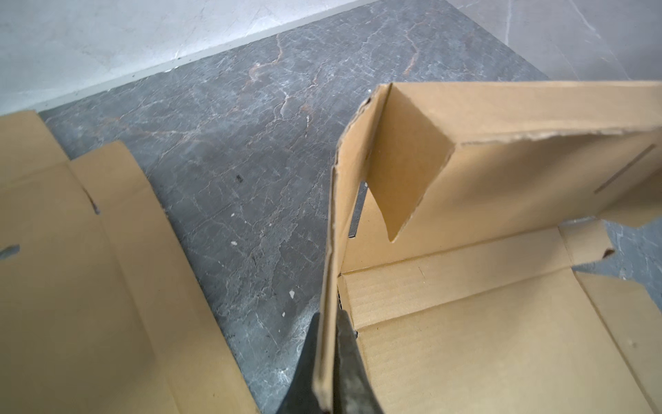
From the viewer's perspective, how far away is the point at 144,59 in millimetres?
289

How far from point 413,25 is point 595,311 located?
487 millimetres

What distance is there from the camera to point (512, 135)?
76 mm

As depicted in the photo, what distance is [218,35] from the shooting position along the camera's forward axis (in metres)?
0.333

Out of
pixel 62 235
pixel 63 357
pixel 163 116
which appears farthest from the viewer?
pixel 163 116

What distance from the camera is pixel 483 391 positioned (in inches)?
7.73

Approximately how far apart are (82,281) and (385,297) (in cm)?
24.5

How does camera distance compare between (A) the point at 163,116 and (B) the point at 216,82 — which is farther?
(B) the point at 216,82

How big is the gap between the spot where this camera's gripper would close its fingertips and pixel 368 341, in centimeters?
12.3

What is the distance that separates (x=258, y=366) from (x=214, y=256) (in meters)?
0.092

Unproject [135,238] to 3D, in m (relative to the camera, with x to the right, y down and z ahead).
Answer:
(-0.169, 0.034, 0.200)

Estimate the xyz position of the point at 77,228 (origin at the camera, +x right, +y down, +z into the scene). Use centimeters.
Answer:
(-21.2, 2.6, 19.4)

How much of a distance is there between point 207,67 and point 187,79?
0.031 metres

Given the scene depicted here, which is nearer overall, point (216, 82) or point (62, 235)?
point (62, 235)

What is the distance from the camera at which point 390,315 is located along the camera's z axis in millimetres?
204

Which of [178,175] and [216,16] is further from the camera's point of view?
[216,16]

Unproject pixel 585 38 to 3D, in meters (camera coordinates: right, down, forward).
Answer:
(0.492, -0.283, 0.444)

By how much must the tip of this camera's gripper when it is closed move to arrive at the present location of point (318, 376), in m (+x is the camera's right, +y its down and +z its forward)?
(-0.002, -0.009, -0.036)

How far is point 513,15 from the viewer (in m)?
0.499

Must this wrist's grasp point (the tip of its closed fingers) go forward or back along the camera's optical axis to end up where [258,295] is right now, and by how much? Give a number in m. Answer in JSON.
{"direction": "forward", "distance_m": 0.107}

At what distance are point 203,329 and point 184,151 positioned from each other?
16.5 centimetres

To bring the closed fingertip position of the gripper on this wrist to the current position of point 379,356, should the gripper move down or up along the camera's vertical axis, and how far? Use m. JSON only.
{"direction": "down", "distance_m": 0.074}

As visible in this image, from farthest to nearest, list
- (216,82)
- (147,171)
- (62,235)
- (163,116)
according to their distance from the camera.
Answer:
(216,82) > (163,116) > (147,171) > (62,235)

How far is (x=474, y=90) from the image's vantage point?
0.302 feet

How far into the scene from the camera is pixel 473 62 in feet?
1.423

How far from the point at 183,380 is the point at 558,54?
77.1cm

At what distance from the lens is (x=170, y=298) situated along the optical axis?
0.617 ft
